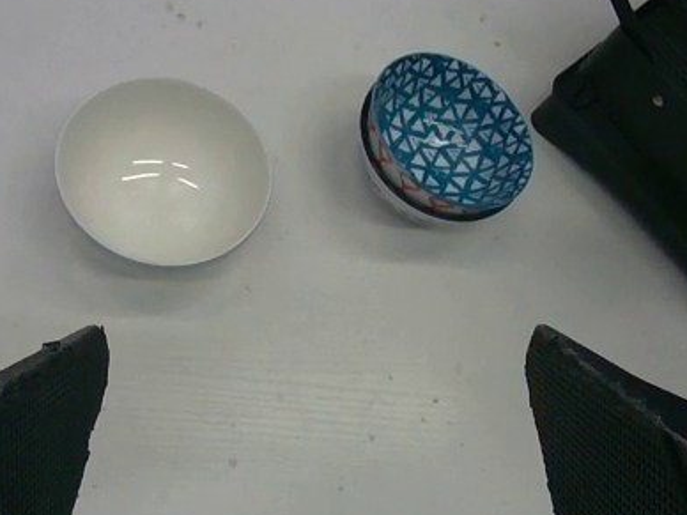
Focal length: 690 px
[request] does the spot at pixel column 245, row 438 sit further than 18 centimetres away from the lens
(Y/N)
[reply] Y
[request] How far is the spot at pixel column 266, row 253 from the spot at pixel column 413, row 236?
[reply] approximately 10.7 centimetres
[request] what's the real distance the spot at pixel column 562, row 22 to the spot at pixel column 245, row 301
[reply] approximately 39.5 centimetres
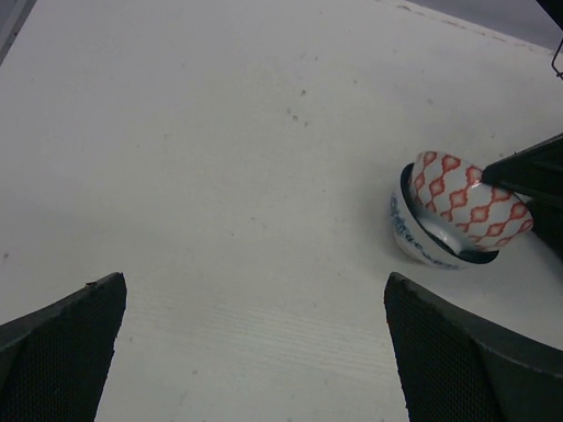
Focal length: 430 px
[request] does the spot at pixel column 312, row 147 sit further than 100 centimetres away from the lens
(Y/N)
[reply] N
[request] How far is the spot at pixel column 42, row 150 from the spot at pixel column 481, row 48?
[reply] approximately 55.8 centimetres
[request] what's the real distance the spot at pixel column 164, row 377 to the spot at pixel column 522, row 395
[reply] approximately 33.3 centimetres
